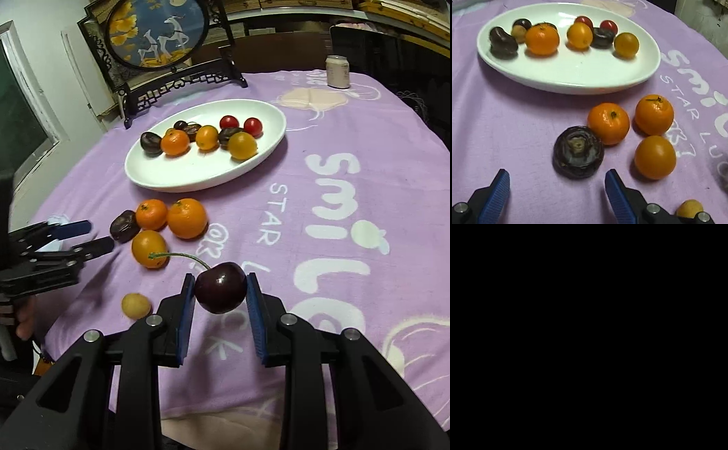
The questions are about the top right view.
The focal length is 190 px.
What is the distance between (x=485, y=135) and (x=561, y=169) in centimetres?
7.6

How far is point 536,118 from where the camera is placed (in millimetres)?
170

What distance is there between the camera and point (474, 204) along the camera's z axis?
2.66 inches

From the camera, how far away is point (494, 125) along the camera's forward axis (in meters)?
0.15

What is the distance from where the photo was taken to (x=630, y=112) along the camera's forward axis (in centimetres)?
19.7

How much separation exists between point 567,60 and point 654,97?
0.12 meters

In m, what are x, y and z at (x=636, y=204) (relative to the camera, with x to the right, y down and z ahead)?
(0.025, 0.045, 0.082)

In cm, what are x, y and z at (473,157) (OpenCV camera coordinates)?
(-9.5, 3.7, 12.7)

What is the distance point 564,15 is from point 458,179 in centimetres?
32.0

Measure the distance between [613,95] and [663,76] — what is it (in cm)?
10.5

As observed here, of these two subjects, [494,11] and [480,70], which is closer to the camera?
[480,70]

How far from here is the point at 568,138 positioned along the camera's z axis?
5.47 inches

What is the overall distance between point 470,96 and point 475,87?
0.049 feet

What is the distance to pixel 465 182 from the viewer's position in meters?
0.11

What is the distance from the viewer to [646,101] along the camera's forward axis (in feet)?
0.56

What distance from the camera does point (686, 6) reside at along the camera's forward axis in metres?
1.34

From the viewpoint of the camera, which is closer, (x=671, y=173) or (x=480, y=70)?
(x=671, y=173)

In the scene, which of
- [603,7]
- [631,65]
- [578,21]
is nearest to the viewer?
[631,65]

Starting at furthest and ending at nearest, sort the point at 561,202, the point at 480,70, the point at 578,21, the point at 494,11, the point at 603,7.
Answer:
1. the point at 603,7
2. the point at 494,11
3. the point at 578,21
4. the point at 480,70
5. the point at 561,202

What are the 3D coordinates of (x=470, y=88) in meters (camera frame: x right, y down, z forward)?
(-0.127, -0.027, 0.169)

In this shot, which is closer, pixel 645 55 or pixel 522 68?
pixel 522 68

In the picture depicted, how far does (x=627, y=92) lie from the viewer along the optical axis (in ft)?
0.71

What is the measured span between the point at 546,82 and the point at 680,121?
15.8cm
